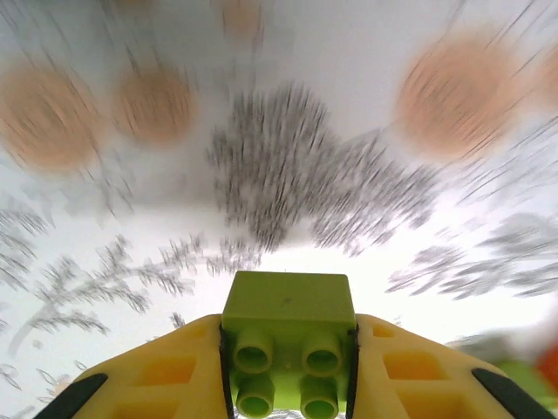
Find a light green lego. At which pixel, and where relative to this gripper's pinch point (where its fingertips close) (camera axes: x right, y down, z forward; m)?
(288, 327), offset (0.000, -0.006, -0.013)

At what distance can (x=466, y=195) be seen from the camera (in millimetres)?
126

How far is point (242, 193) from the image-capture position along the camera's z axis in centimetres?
12.9

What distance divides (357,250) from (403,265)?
20 mm

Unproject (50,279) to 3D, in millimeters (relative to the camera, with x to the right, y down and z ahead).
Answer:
(-99, 30, 144)

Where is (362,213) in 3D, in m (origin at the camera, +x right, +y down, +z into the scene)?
(0.031, 0.001, 0.129)

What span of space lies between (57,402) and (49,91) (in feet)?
0.354

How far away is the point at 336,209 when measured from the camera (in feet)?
0.424

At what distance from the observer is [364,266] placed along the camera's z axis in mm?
136

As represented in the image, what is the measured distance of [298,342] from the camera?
0.082m

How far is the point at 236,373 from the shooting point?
3.29 inches

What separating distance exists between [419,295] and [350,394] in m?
0.079

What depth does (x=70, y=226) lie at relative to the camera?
13.6 centimetres

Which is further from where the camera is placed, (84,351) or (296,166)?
(84,351)

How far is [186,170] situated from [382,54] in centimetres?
8.0

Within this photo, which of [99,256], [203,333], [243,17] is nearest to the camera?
[203,333]

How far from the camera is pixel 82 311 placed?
0.487 feet

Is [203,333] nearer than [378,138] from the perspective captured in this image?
Yes
